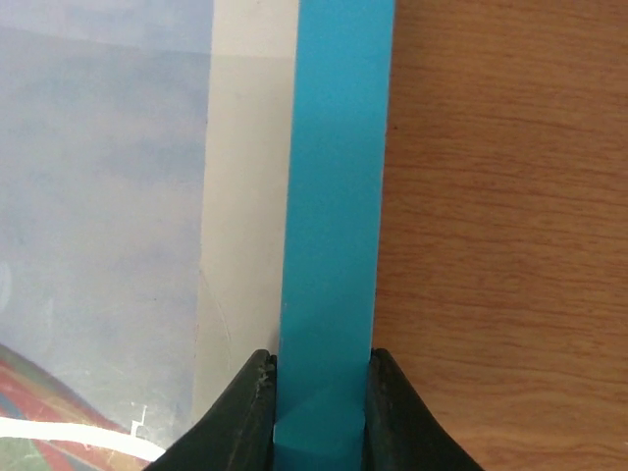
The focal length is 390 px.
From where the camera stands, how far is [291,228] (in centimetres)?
8.2

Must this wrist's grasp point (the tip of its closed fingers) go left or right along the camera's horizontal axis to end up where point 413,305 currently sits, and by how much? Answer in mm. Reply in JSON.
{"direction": "right", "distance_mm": 26}

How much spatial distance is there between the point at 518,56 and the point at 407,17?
0.03 metres

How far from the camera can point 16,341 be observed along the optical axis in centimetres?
10.0

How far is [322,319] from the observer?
0.08 meters

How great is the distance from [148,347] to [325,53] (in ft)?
0.28

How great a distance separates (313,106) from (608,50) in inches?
3.33

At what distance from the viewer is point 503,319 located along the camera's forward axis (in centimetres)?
10.5

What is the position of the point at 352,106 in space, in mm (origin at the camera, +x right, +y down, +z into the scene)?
(8, -27, 81)

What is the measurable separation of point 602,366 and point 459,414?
43 mm

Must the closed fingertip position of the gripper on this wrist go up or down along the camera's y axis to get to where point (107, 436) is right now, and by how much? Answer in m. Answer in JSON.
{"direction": "down", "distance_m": 0.022}

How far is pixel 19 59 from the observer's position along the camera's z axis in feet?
0.31

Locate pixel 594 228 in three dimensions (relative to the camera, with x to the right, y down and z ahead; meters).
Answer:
(0.077, -0.002, 0.105)

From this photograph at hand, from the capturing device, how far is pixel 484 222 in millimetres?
104

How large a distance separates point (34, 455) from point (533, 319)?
14.0 centimetres

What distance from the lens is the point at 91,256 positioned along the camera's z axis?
99 mm

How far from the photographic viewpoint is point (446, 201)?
0.10 meters

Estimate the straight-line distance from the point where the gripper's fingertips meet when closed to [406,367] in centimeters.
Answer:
2.6

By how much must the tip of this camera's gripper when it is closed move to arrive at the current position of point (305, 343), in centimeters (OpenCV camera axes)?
(-0.3, -0.9, -1.4)

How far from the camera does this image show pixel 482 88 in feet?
0.33

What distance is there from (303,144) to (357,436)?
2.47 inches

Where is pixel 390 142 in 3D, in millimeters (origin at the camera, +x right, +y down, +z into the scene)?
(20, -24, 101)
